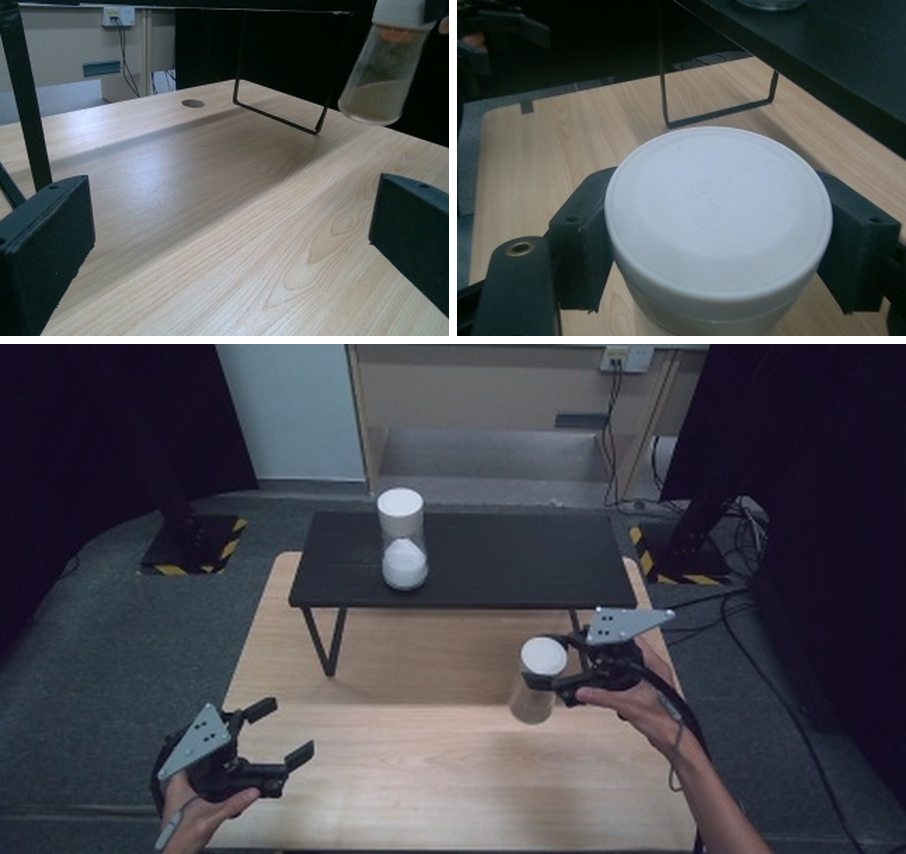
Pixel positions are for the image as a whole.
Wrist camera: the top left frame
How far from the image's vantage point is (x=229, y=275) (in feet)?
0.844

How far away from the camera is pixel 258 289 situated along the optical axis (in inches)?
9.81

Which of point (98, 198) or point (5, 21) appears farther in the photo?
point (98, 198)

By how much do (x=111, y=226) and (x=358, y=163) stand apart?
0.365m

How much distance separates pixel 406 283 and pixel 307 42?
1106 mm

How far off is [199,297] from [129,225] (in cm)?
10.6

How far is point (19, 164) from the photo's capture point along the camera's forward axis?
364 millimetres

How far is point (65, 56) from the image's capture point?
1.471m

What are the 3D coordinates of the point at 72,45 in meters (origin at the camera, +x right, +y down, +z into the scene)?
(-0.768, -0.620, 1.472)

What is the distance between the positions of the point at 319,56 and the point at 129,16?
1042 mm

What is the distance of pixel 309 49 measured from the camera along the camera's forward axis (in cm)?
120.5

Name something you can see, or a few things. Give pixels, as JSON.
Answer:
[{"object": "jar", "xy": [384, 77]}]

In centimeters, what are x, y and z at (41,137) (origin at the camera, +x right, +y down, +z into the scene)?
(-11.1, -1.8, 17.5)

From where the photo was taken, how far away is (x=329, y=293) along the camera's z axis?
25.6 cm

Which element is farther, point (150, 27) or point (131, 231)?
point (150, 27)

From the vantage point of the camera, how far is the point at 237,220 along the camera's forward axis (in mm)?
322

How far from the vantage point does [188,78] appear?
171.6 centimetres

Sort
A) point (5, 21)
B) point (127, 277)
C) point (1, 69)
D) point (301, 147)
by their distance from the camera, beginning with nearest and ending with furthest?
point (5, 21), point (127, 277), point (301, 147), point (1, 69)
